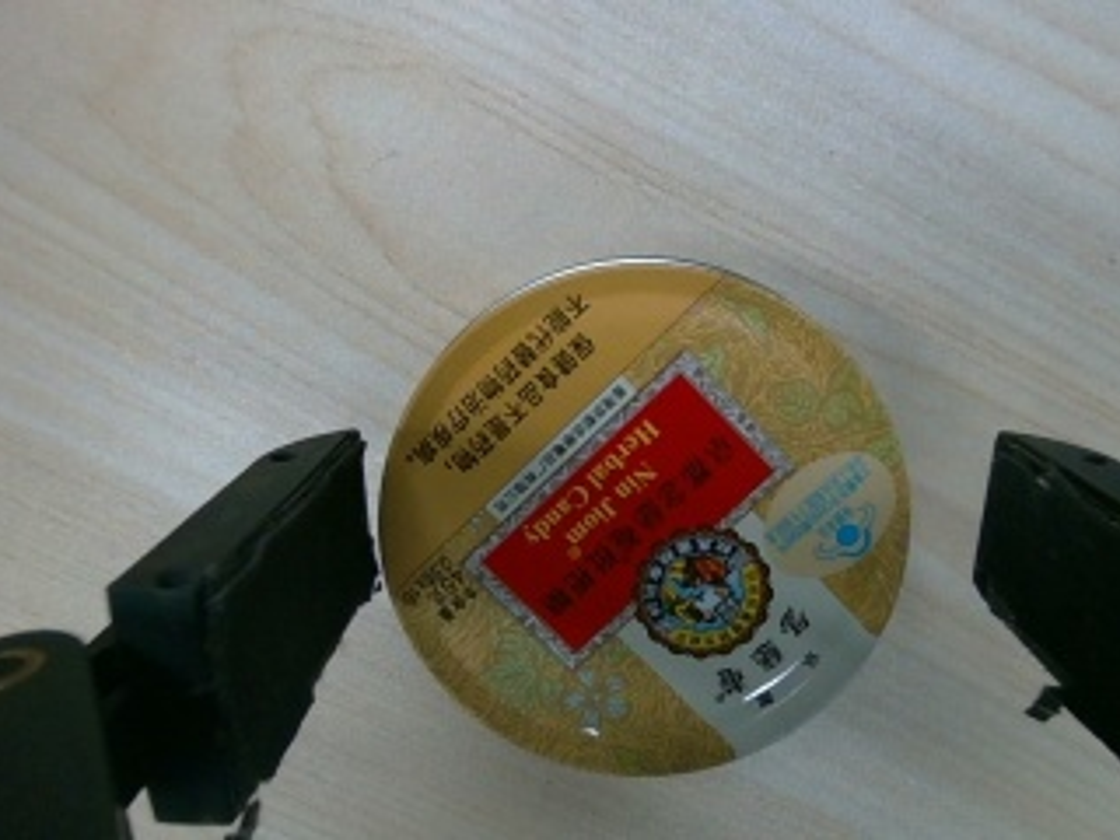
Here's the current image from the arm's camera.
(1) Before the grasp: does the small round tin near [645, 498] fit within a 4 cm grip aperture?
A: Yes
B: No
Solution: B
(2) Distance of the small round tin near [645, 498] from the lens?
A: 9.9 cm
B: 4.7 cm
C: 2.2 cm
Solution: A
